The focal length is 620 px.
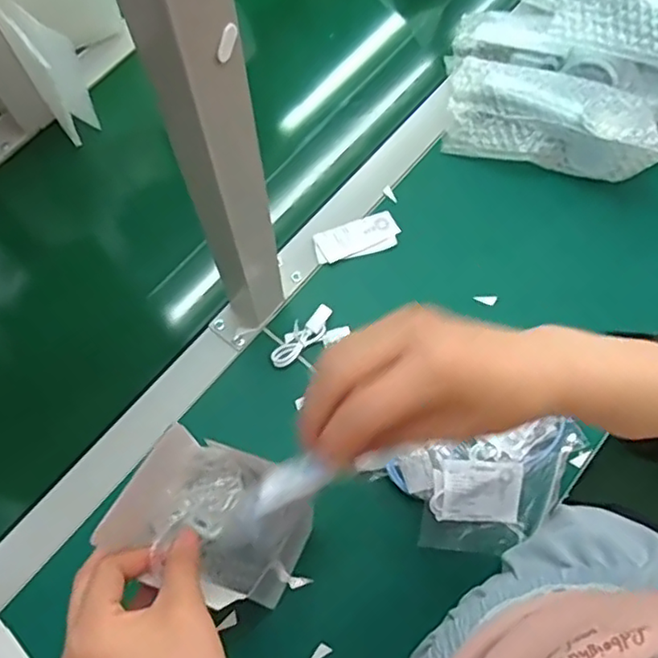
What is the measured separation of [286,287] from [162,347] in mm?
508

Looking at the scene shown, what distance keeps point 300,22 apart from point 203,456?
80.8 centimetres

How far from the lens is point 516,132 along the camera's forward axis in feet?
2.052

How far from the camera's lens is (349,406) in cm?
26.5

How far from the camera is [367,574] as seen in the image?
510mm

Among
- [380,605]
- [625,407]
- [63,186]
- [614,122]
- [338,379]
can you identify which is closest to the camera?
[338,379]

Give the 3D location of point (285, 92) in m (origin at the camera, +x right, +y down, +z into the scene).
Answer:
(-0.073, -0.396, 1.049)

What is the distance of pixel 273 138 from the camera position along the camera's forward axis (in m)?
1.113

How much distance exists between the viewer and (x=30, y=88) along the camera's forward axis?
2.054ft

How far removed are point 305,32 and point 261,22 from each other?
0.069 metres

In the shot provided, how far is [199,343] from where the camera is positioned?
1.917ft

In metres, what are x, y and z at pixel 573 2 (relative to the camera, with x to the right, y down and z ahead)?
(0.237, -0.317, 0.616)

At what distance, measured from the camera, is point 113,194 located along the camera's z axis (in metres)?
0.904

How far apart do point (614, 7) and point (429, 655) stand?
1.932 feet

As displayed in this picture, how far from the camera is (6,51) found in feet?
1.913

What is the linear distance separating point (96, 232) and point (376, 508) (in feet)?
2.078

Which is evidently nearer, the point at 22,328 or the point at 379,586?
the point at 379,586

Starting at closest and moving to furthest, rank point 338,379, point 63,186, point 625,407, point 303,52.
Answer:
1. point 338,379
2. point 625,407
3. point 63,186
4. point 303,52

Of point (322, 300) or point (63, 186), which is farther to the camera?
point (63, 186)

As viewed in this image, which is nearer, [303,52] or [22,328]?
[22,328]

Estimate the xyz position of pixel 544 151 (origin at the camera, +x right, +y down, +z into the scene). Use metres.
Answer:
(0.213, -0.176, 0.626)

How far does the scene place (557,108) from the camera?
1.996 ft

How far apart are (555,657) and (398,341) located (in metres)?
0.190
